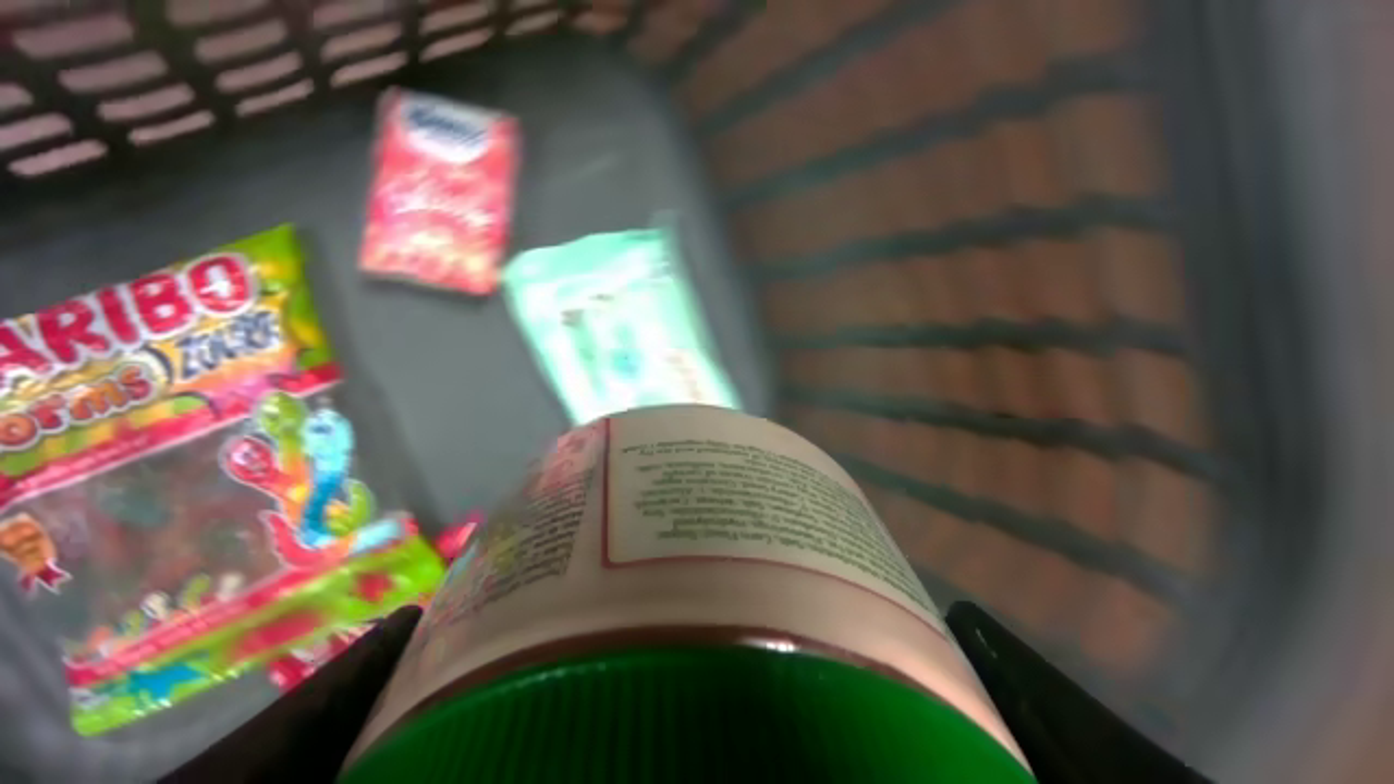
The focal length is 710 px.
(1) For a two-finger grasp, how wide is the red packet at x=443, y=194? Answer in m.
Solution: Side to side, the width of the red packet at x=443, y=194 is about 0.055 meters.
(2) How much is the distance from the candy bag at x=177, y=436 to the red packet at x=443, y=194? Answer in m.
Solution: From the candy bag to the red packet at x=443, y=194 it is 0.133 meters.
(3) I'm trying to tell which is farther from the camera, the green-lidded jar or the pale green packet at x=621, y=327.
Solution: Ranking the green-lidded jar and the pale green packet at x=621, y=327 by depth, the farther comes out as the pale green packet.
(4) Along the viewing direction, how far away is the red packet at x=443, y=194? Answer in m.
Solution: The distance from the camera to the red packet at x=443, y=194 comes out to 0.282 meters.
